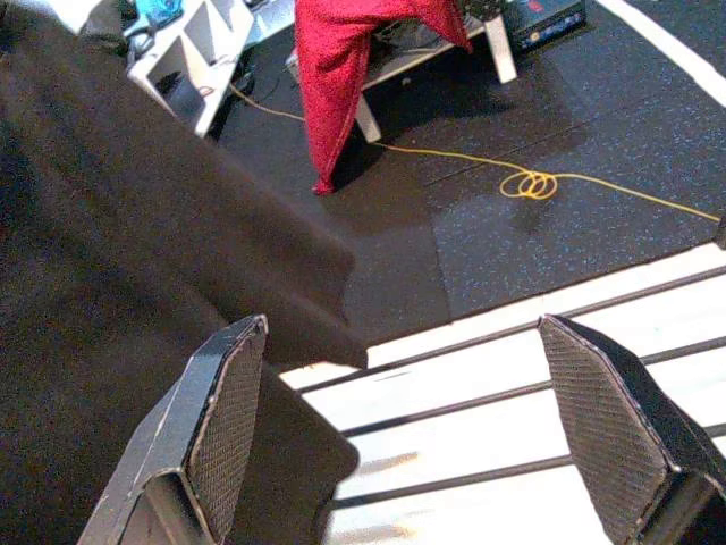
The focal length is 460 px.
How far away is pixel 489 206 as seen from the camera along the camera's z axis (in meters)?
1.05

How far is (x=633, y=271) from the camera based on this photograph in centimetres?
81.8

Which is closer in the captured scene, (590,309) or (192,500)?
(192,500)

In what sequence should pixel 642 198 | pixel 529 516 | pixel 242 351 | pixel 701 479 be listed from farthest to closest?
pixel 642 198 > pixel 529 516 > pixel 242 351 > pixel 701 479

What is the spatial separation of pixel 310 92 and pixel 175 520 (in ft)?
4.29

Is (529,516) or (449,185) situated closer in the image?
(529,516)

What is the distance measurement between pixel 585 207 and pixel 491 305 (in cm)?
28.2

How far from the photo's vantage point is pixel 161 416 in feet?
0.24

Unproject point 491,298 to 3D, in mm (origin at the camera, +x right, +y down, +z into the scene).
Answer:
(250, 69, 887)

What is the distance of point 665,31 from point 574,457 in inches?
57.15

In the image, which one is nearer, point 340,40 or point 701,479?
point 701,479

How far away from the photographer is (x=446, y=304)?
3.016 ft

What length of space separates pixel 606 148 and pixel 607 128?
69 mm

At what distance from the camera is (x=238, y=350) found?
3.60 inches

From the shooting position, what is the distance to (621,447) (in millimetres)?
77

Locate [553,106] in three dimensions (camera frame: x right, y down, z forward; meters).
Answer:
(0.495, -0.406, 1.191)

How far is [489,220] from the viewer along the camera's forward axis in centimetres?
101.9

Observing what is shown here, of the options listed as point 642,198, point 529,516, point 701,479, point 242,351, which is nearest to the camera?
point 701,479

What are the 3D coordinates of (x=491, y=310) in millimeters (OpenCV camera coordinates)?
(248, 93, 881)

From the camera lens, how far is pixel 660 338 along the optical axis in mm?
723

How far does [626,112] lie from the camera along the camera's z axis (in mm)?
1040

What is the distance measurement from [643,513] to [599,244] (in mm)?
882

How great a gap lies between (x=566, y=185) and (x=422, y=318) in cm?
42.5
